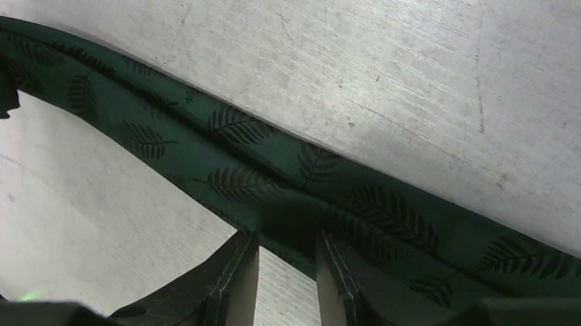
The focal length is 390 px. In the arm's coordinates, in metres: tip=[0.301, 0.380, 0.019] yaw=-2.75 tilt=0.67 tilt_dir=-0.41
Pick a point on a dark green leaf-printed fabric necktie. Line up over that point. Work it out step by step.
Dark green leaf-printed fabric necktie: pixel (275, 185)
Where the gripper would land: (286, 228)
Offset right in the image: about -0.006 m
Offset up in the image: about 0.018 m
Image right, in the arm's axes = (cos(yaw), sin(yaw)) = (cos(-2.75), sin(-2.75)) = (-0.924, -0.382)
Image up, in the arm's axes = (-sin(yaw), cos(yaw)) = (0.382, -0.924)
Move = offset right * image right + offset up * image up = -0.006 * (-0.924, -0.382) + 0.018 * (0.382, -0.924) = (0.012, -0.014) m
New position = tip + move = (0.301, 0.380) + (0.012, -0.014) = (0.313, 0.366) m
Distance to move = sqrt(0.012^2 + (-0.014)^2) = 0.018 m
Lined up already (within 0.02 m)? 0.018 < 0.02, so yes
